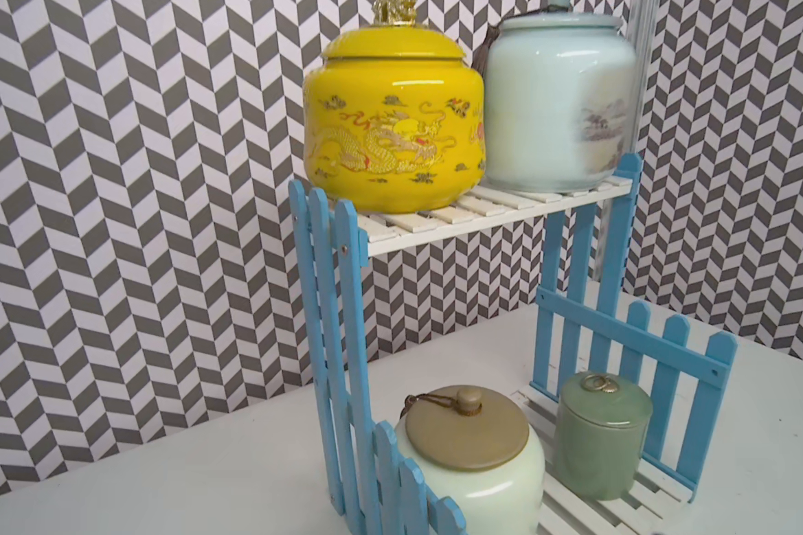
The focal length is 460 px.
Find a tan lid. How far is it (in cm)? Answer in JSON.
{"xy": [468, 431], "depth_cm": 36.5}
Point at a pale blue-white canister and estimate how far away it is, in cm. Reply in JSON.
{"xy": [560, 65], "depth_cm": 33.2}
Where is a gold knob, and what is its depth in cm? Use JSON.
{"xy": [395, 5], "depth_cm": 29.9}
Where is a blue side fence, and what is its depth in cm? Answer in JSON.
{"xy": [386, 503], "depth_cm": 32.3}
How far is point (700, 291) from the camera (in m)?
0.826
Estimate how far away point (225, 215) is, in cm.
54.7
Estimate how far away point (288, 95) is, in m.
0.541
